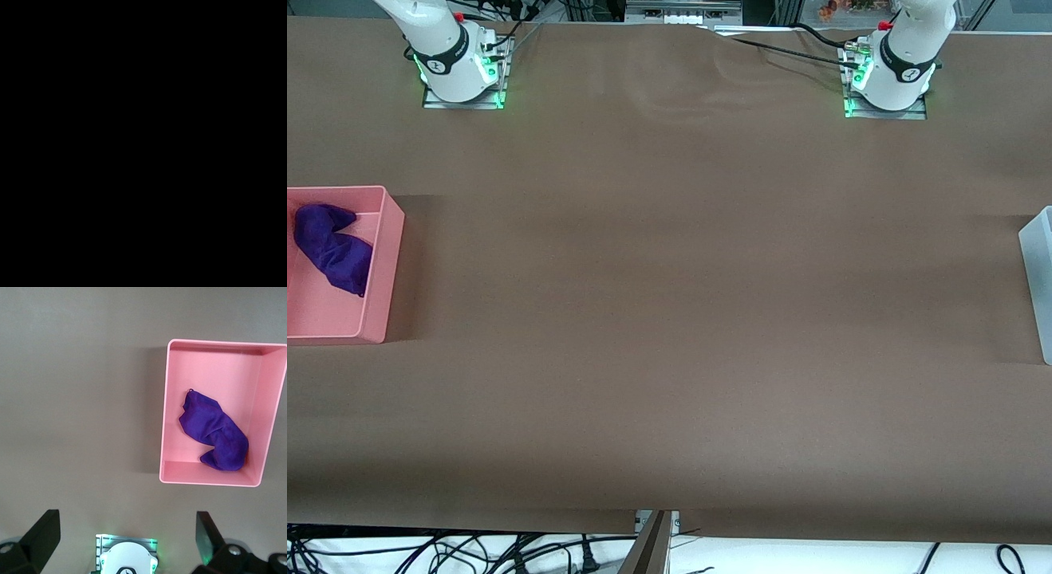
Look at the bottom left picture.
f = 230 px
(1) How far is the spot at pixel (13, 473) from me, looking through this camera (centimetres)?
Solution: 67.9
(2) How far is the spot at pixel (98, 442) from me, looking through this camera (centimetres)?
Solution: 63.5
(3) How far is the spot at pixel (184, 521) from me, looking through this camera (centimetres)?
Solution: 71.0
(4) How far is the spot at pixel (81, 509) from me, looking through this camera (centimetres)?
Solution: 71.1
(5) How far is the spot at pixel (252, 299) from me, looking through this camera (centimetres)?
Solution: 50.7
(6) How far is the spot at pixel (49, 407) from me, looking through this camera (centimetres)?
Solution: 60.7
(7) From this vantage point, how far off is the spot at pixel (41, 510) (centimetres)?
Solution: 71.9
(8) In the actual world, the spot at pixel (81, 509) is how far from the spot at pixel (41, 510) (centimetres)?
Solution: 12.8
